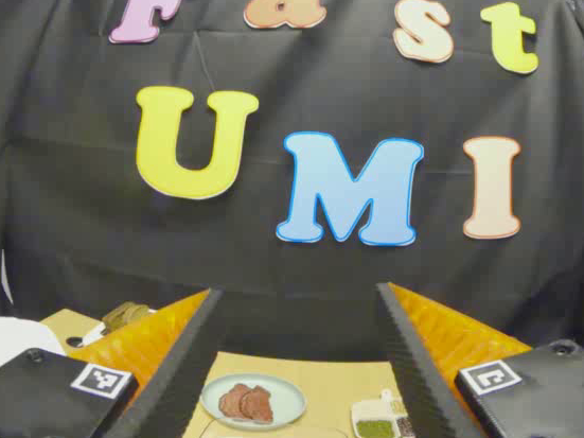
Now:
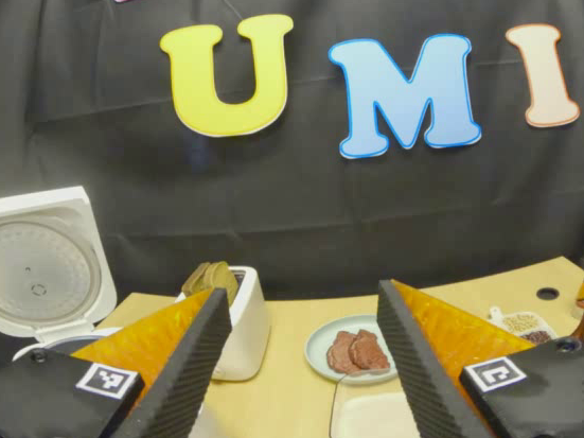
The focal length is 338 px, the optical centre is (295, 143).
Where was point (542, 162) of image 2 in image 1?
[471, 269]
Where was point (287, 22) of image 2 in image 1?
[253, 103]
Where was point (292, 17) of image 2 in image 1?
[259, 98]
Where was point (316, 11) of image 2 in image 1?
[284, 95]
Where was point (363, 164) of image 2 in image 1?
[295, 247]
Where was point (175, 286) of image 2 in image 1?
[99, 315]
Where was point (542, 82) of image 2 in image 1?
[488, 195]
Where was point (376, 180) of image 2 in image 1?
[305, 263]
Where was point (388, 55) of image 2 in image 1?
[340, 152]
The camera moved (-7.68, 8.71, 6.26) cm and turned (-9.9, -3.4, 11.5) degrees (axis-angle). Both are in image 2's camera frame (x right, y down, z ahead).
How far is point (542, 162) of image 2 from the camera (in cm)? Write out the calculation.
Same point in image 1: (471, 269)
Lens distortion: too large to triangulate
Depth ~ 72.3 cm
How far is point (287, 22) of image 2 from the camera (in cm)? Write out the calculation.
Same point in image 1: (253, 103)
Lens distortion: too large to triangulate
Depth ~ 82.3 cm
